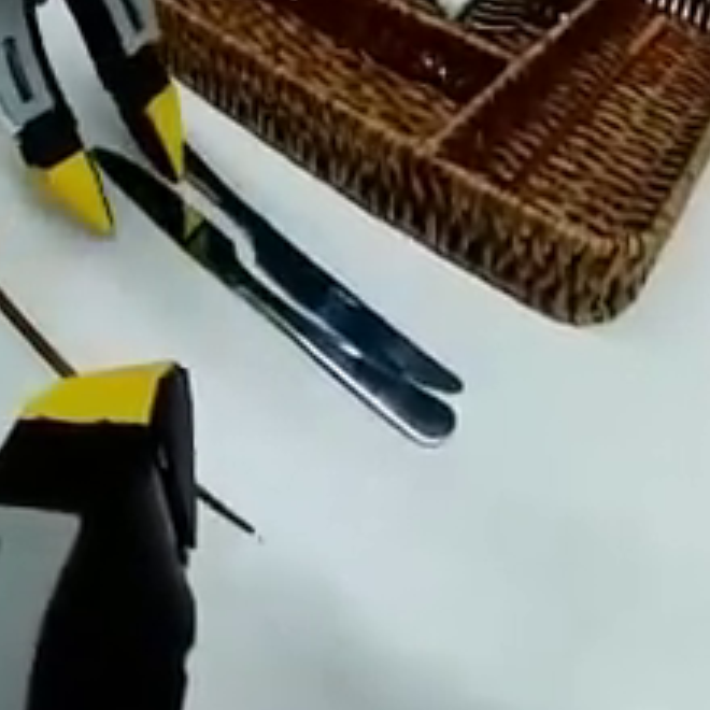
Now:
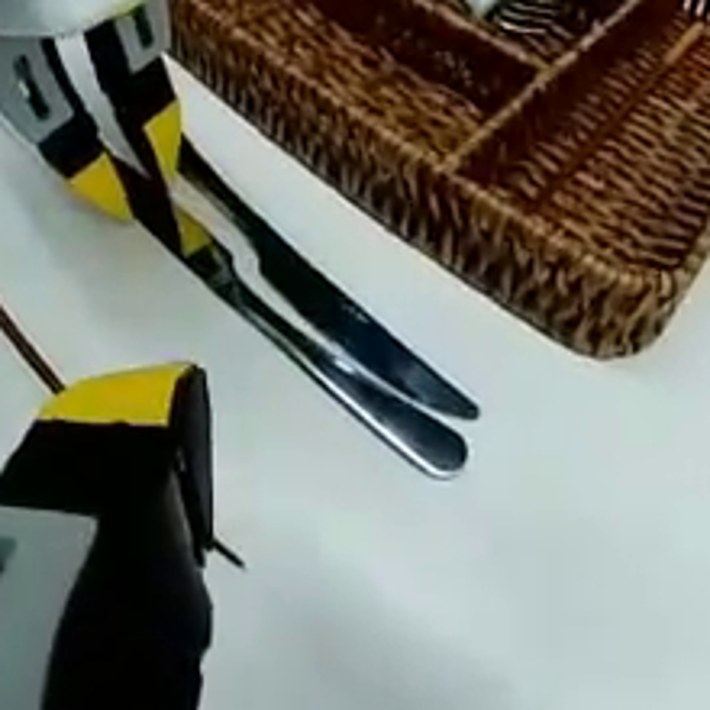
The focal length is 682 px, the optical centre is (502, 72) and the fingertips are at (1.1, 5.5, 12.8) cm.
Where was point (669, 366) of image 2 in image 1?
[645, 329]
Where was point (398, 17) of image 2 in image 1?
[376, 20]
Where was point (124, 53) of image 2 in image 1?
[117, 34]
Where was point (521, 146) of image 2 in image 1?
[496, 134]
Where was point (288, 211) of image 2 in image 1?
[279, 204]
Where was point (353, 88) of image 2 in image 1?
[336, 88]
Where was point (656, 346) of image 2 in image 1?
[631, 310]
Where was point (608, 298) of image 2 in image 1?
[581, 263]
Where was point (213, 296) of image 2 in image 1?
[218, 283]
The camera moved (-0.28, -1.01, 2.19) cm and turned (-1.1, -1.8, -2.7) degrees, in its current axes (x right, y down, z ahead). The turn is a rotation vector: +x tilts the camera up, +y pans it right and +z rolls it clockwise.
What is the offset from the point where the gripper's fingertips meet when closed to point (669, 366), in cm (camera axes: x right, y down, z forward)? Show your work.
Match in image 1: (645, 329)
Lens distortion: too large to triangulate
Depth: about 25.3 cm
Right of the camera: about 6.8 cm
Down from the camera: about 12.0 cm
From the fingertips = (right, down, depth) - fingertips = (6.8, 12.0, 25.3) - (1.1, 5.5, 12.8) = (5.7, 6.5, 12.5) cm
Is that point where the fingertips would close? no
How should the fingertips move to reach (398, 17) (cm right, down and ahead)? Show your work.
Match in image 1: (376, 20)
Lens distortion: too large to triangulate
Depth: about 35.2 cm
Right of the camera = (x - centre x) * depth / focal length = (398 - 502) * 35.2 / 682 = -5.4 cm
Down from the camera = (y - centre y) * depth / focal length = (17 - 72) * 35.2 / 682 = -2.8 cm
From the fingertips = (right, down, depth) - fingertips = (-5.4, -2.8, 35.2) - (1.1, 5.5, 12.8) = (-6.5, -8.3, 22.4) cm
Is that point where the fingertips would close? no
